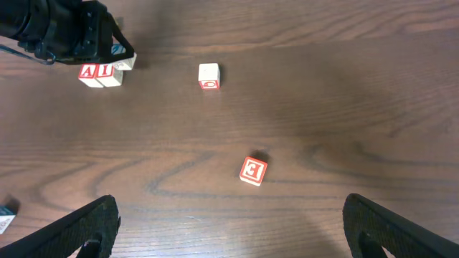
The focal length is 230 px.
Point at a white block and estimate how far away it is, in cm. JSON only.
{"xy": [109, 77], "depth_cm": 38.7}
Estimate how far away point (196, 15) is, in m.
0.449
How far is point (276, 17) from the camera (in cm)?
42.9
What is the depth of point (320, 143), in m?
0.345
